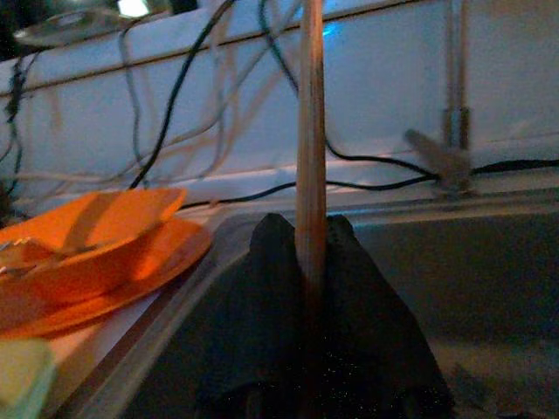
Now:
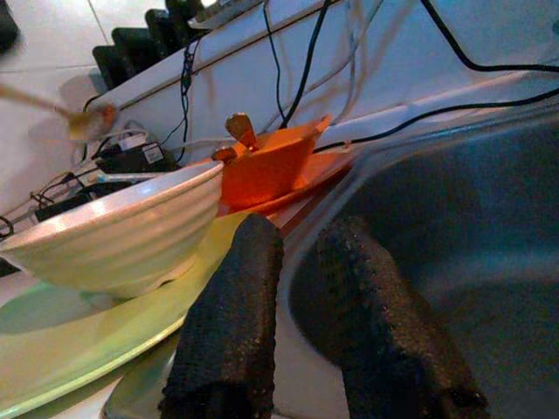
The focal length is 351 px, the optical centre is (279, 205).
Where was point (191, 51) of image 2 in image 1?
[23, 68]
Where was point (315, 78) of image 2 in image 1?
[180, 128]
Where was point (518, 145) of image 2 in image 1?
[373, 237]
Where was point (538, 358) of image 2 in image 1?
out of view
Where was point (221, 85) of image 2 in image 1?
[67, 113]
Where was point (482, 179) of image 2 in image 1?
hidden
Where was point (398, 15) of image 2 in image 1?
[269, 79]
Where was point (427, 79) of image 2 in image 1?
[296, 149]
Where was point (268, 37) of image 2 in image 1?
[124, 70]
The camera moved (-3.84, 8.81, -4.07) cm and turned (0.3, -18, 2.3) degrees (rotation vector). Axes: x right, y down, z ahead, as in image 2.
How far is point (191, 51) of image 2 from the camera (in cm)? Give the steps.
Same point in image 1: (23, 68)
Lens distortion: small
Without the rotation = (23, 68) rotated by (-0.3, 18, -2.3) degrees = (160, 97)
Parallax in y = 97 - 51 = 46 px
Pixels from centre = 97 - 205 = -108 px
Depth = (focal length * move down - pixels from centre * move ahead) / parallax = (351 * 8.81 - (-108) * (-4.07)) / 46 = (3092.31 - 439.56) / 46 = 2652.75 / 46 = 57.7 cm
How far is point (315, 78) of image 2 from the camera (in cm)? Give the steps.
Same point in image 1: (180, 128)
Lens distortion: small
Without the rotation = (180, 128) rotated by (-0.3, 18, -2.3) degrees = (290, 135)
Parallax in y = 135 - 78 = 57 px
Pixels from centre = 135 - 205 = -70 px
Depth = (focal length * move down - pixels from centre * move ahead) / parallax = (351 * 8.81 - (-70) * (-4.07)) / 57 = (3092.31 - 284.9) / 57 = 2807.41 / 57 = 49.3 cm
